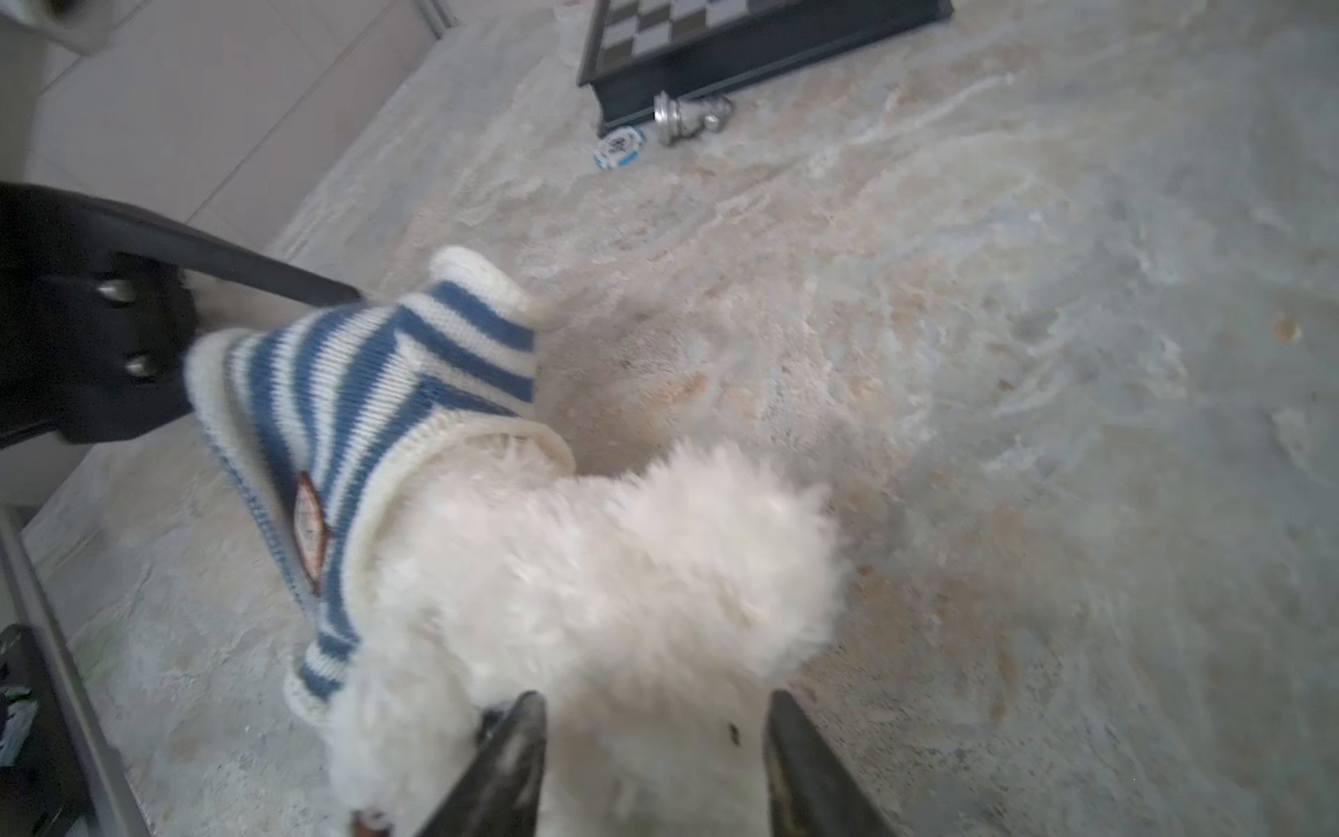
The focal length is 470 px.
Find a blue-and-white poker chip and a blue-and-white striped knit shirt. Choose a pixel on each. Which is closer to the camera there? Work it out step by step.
Blue-and-white poker chip: at (616, 152), depth ~ 35.9 cm
Blue-and-white striped knit shirt: at (337, 399), depth ~ 13.9 cm
Depths: 13.9 < 35.9
Closer: blue-and-white striped knit shirt
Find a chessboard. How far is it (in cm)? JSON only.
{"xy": [685, 47], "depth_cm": 32.8}
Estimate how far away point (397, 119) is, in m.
0.544
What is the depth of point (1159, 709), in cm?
14.2
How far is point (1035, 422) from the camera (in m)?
0.186
